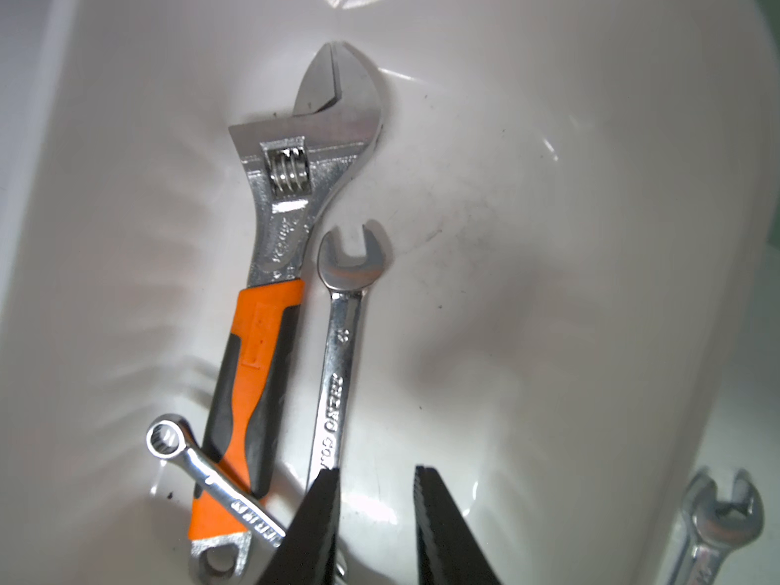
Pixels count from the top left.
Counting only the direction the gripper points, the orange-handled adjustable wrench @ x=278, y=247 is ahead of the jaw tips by 0.06 m.
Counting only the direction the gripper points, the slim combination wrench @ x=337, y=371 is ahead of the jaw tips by 0.04 m.
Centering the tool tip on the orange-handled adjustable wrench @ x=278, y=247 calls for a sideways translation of 0.04 m left.
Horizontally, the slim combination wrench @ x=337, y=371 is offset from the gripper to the left.
